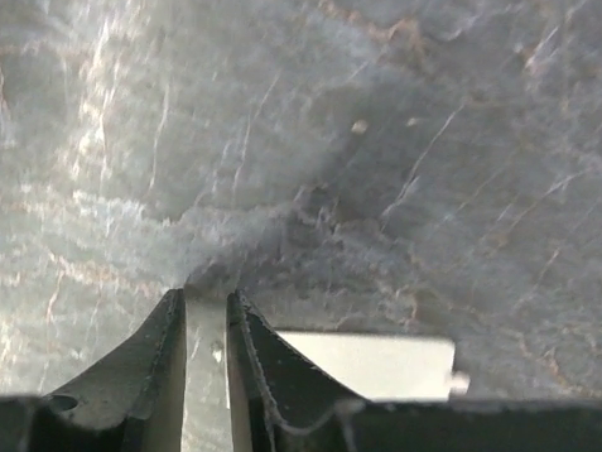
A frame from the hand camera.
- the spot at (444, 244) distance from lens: 6 in.
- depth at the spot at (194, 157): 5 in.
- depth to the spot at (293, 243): 6 in.
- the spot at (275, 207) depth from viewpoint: 6 in.
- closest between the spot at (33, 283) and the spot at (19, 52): The spot at (19, 52).
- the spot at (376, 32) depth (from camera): 5 in.
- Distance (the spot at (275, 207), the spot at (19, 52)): 3 in.
